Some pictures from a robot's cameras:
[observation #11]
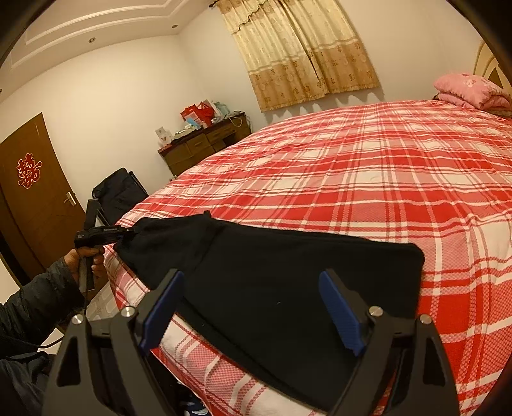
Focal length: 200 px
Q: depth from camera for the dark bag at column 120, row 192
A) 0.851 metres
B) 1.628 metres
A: B
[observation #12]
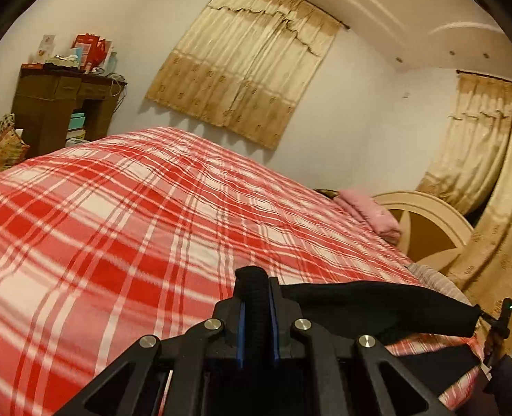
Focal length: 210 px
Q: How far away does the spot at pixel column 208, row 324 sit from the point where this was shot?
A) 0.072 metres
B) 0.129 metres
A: A
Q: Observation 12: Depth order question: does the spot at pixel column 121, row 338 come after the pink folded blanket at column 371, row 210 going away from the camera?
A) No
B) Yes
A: A
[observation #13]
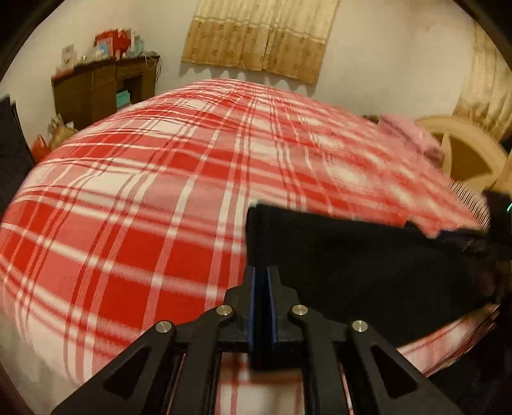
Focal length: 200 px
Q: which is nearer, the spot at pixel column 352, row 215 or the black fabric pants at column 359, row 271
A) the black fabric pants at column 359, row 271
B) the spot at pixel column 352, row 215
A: A
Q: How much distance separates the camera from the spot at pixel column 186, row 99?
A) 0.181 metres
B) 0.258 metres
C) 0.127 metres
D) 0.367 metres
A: D
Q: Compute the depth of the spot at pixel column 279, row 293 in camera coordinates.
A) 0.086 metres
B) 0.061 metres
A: A
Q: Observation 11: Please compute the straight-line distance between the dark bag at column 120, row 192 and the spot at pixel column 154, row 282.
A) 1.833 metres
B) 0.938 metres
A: A
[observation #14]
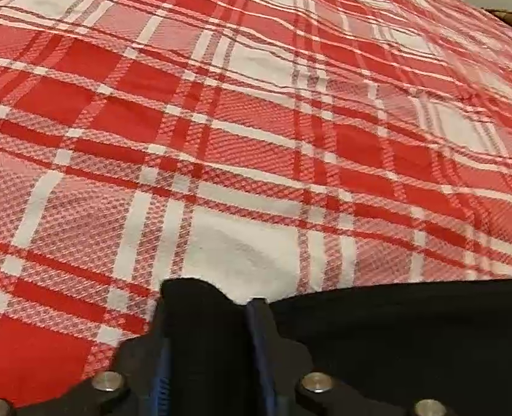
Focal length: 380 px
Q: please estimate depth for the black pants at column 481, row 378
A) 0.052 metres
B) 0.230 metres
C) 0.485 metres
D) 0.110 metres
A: D
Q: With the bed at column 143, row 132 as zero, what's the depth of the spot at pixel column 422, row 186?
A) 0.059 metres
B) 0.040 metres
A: B
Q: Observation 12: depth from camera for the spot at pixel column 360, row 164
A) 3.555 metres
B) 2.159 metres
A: B
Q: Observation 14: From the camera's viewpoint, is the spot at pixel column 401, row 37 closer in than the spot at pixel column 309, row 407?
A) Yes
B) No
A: B
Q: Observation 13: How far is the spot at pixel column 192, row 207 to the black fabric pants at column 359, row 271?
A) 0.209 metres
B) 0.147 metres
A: B
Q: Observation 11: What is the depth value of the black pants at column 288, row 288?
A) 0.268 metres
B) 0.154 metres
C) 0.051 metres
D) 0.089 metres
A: B
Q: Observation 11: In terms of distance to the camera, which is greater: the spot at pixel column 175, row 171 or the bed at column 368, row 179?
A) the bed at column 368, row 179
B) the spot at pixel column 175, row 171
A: B
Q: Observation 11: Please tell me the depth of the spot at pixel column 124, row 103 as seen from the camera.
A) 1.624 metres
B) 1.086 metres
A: A
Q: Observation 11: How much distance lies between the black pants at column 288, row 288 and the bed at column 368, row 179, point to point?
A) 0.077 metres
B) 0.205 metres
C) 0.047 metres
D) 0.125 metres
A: B
